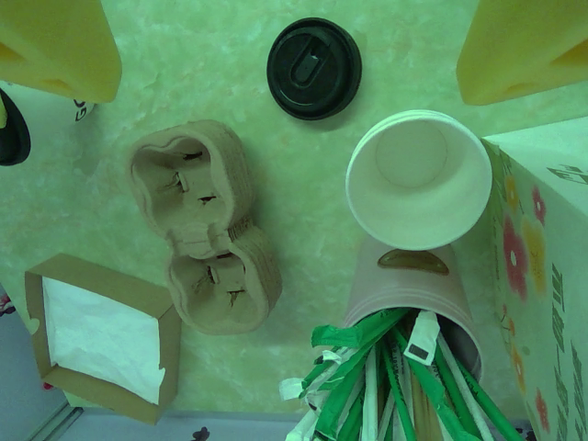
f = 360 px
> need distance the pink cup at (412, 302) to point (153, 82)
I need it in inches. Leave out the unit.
13.9
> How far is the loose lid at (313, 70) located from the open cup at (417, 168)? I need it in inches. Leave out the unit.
5.0
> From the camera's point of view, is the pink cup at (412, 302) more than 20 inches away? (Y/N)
N
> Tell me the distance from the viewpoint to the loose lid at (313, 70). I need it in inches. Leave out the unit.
12.6
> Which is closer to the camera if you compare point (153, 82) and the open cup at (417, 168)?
open cup at (417, 168)
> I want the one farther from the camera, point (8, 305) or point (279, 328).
point (8, 305)
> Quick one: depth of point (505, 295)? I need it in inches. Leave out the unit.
12.6
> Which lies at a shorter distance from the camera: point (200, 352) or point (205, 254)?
point (205, 254)
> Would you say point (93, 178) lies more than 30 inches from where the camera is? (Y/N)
N
